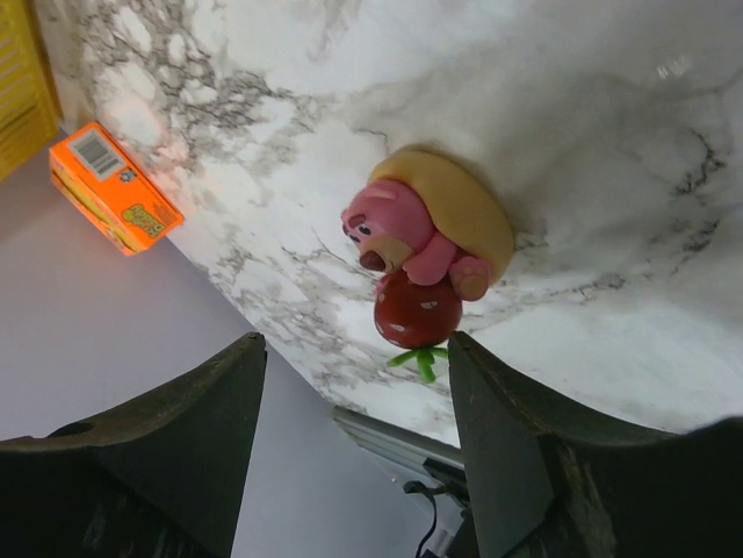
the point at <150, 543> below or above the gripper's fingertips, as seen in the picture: below
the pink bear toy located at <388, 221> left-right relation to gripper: right
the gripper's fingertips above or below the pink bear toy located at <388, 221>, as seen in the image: below
